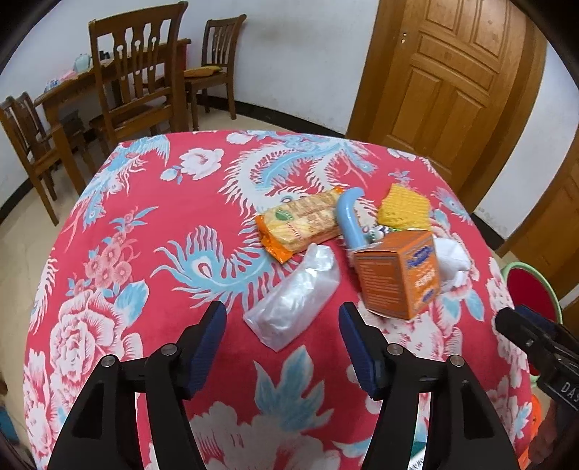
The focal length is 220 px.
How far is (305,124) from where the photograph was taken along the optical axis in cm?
142.0

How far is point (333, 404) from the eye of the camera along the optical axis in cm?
11.7

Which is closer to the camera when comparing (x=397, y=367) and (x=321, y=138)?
(x=397, y=367)

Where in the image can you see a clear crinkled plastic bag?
(293,300)

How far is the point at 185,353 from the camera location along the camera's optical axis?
72mm

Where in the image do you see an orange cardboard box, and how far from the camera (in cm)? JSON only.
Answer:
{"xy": [398, 278], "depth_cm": 12.2}

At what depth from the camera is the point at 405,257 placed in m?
0.119

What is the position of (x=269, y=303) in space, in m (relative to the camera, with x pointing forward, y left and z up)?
(0.128, 0.009, -0.033)

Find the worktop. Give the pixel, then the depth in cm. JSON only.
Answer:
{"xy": [152, 224], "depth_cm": 18.6}

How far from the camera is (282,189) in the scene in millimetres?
232

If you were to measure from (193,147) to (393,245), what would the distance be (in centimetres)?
27.9

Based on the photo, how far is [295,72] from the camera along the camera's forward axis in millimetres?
1163

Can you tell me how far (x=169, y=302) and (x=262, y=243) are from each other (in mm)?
86

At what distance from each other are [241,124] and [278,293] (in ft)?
5.716

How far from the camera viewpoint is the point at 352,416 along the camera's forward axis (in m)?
0.111

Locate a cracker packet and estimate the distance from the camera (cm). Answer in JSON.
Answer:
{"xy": [300, 224], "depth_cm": 17.6}

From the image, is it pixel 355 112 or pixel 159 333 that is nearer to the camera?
pixel 159 333

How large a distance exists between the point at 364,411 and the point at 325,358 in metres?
0.050

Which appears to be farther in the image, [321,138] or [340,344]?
[321,138]

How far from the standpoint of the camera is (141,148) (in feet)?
0.876

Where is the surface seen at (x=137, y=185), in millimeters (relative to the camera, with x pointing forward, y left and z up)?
(216, 174, 73)
